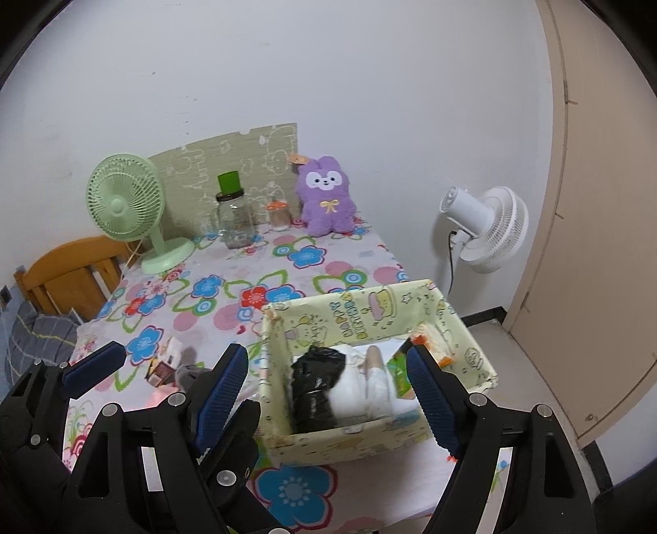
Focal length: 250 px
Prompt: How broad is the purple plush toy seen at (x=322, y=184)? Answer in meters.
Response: 0.120 m.

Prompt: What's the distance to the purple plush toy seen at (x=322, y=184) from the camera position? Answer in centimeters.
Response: 59.7 cm.

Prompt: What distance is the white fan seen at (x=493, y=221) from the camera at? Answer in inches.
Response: 23.8 in.

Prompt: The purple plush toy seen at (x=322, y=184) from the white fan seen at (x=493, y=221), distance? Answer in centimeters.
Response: 49.9 cm.

